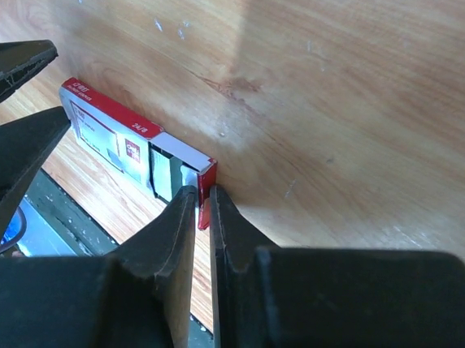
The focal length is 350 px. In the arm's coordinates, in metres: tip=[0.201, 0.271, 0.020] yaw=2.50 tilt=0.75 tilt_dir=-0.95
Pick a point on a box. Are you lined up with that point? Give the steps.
Box: pixel (122, 142)
Going straight down, the gripper lands at: (202, 182)
Gap right in the picture ≈ -0.040 m
Gap up in the picture ≈ 0.009 m
Picture right, in the arm's axes = (cos(yaw), sin(yaw)) = (cos(2.50), sin(2.50)) = (-0.801, 0.598)
Picture up, in the arm's axes = (-sin(yaw), cos(yaw)) = (-0.598, -0.801)
Move = gap right × picture right + gap up × picture up = -0.040 × (-0.801, 0.598) + 0.009 × (-0.598, -0.801) = (0.027, -0.031) m
Goal = tip + move = (0.201, 0.271) + (0.027, -0.031) = (0.228, 0.240) m
Distance to move = √(0.027² + (-0.031)²) = 0.041 m
Lined up (within 0.02 m)? 0.041 ≥ 0.02, so no
